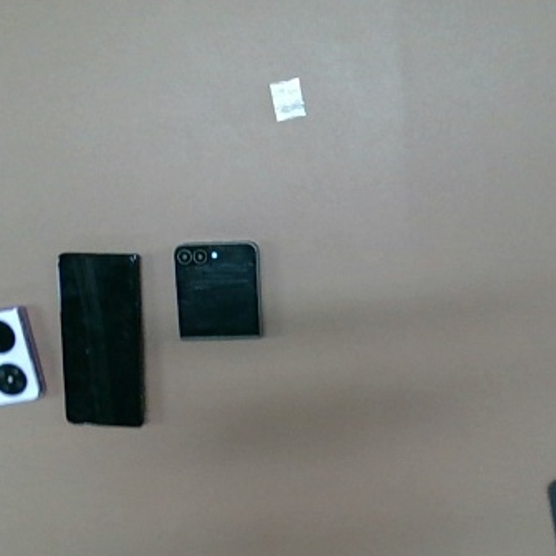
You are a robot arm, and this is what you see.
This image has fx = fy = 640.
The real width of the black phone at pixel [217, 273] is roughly 7.1 cm.
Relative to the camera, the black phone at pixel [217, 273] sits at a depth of 55.2 cm.
